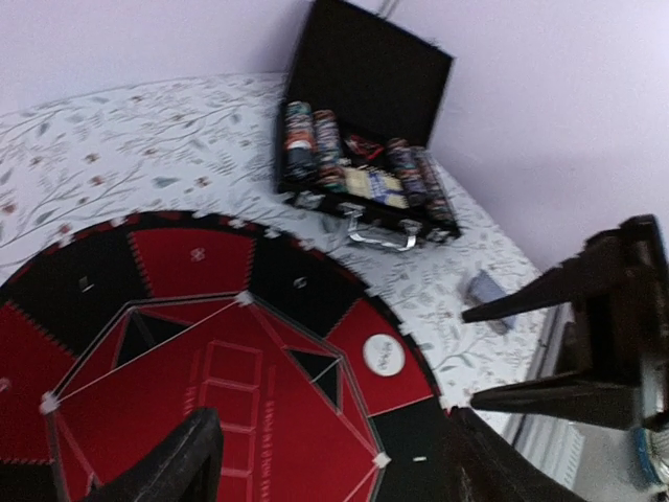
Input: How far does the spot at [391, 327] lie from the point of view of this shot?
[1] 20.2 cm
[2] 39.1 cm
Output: [2] 39.1 cm
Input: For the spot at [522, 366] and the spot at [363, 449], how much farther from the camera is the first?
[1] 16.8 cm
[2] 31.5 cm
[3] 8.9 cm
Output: [1] 16.8 cm
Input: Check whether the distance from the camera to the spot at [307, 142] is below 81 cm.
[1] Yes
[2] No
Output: [1] Yes
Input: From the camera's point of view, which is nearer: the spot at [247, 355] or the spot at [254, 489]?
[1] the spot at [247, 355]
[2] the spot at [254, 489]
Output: [2] the spot at [254, 489]
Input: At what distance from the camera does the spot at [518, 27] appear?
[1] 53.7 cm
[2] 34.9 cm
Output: [1] 53.7 cm
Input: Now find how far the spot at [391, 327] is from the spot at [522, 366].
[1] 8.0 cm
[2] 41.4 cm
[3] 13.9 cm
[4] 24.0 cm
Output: [4] 24.0 cm
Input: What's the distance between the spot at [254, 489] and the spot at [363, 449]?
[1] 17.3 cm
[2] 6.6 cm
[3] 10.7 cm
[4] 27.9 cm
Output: [3] 10.7 cm
